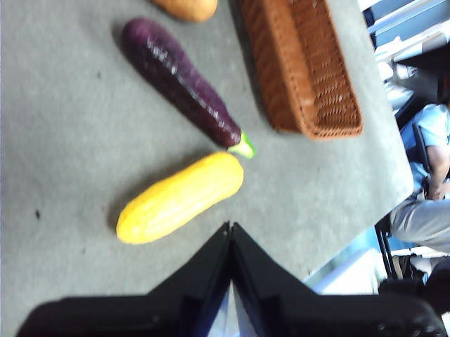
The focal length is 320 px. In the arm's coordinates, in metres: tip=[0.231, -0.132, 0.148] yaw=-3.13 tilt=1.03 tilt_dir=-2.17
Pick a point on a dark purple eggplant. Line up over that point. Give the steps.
Dark purple eggplant: pixel (152, 49)
Going straight down, the gripper lands at: (95, 266)
Error right in the image ~ 0.002 m
Error up in the image ~ 0.169 m
Image right, in the arm's axes = (cos(yaw), sin(yaw)) = (cos(-3.13), sin(-3.13)) = (-1.000, -0.012)
Image up, in the arm's axes = (-sin(yaw), cos(yaw)) = (0.012, -1.000)
Move = error right * image right + error up * image up = 0.002 * (-1.000, -0.012) + 0.169 * (0.012, -1.000) = (0.000, -0.169) m
New position = tip + move = (0.231, -0.132) + (0.000, -0.169) = (0.231, -0.301) m
Distance to move = sqrt(0.000**2 + (-0.169)**2) = 0.169 m
Lined up before the move (within 0.02 m)? 0.169 >= 0.02, so no
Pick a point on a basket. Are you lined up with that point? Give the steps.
Basket: pixel (308, 95)
Going straight down, the gripper lands at: (95, 266)
Error right in the image ~ 0.286 m
Error up in the image ~ 0.284 m
Image right, in the arm's axes = (cos(yaw), sin(yaw)) = (cos(-3.13), sin(-3.13)) = (-1.000, -0.012)
Image up, in the arm's axes = (-sin(yaw), cos(yaw)) = (0.012, -1.000)
Move = error right * image right + error up * image up = 0.286 * (-1.000, -0.012) + 0.284 * (0.012, -1.000) = (-0.283, -0.287) m
New position = tip + move = (0.231, -0.132) + (-0.283, -0.287) = (-0.052, -0.419) m
Distance to move = sqrt((-0.283)**2 + (-0.287)**2) = 0.403 m
Lined up (within 0.02 m)? 0.403 >= 0.02, so no
